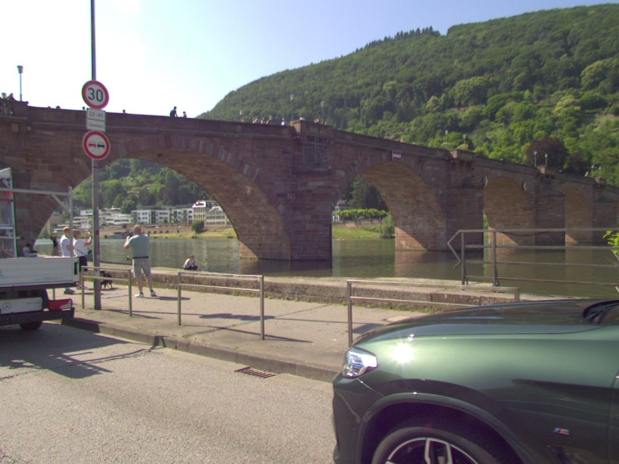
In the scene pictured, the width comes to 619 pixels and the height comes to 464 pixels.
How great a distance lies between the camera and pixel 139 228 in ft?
40.0

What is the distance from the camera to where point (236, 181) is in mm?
44979

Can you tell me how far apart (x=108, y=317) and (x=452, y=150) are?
6162 cm

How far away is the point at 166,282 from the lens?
13.9 metres

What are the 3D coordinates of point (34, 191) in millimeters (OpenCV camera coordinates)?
(-4192, -605, 7547)

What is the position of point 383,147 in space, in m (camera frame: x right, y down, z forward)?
(8.16, -9.16, 57.48)

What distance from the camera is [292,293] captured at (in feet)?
35.9

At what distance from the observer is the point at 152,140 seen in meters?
37.4

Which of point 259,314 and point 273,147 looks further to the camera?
point 273,147

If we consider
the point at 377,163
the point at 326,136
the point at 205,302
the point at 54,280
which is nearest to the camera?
the point at 54,280

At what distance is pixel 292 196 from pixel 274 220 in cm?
271

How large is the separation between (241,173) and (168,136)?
24.5 ft

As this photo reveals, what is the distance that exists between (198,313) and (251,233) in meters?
41.3

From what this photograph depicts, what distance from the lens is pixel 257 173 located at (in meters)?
44.5

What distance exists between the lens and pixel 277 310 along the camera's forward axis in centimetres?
967

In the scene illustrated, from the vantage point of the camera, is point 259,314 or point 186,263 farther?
point 186,263

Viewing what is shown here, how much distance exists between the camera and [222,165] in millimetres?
42602

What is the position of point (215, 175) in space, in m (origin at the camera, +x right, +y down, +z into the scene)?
(-8.51, -4.98, 45.38)

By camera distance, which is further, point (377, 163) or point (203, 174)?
point (377, 163)

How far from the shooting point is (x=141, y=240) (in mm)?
12080

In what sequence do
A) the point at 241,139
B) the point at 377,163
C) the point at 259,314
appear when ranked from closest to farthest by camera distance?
the point at 259,314
the point at 241,139
the point at 377,163

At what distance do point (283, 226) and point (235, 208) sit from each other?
5.80 m

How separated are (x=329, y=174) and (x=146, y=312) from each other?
38257 mm
